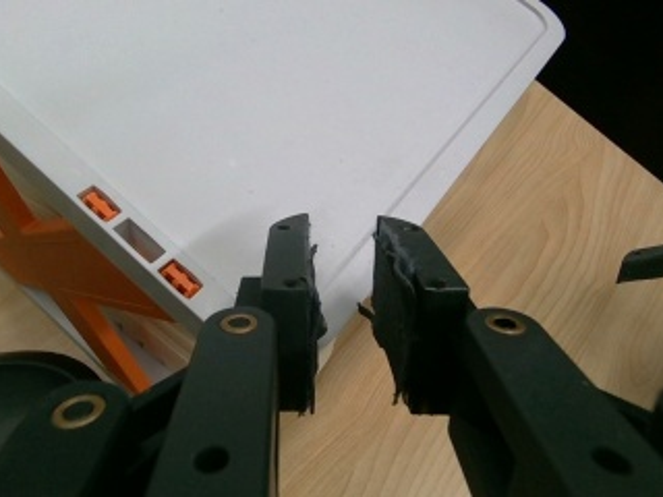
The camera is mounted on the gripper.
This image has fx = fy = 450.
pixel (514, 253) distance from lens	39.4 cm.
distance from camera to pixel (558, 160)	48.7 cm.
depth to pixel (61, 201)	10.3 cm.
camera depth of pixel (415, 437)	28.2 cm.
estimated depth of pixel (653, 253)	30.3 cm.
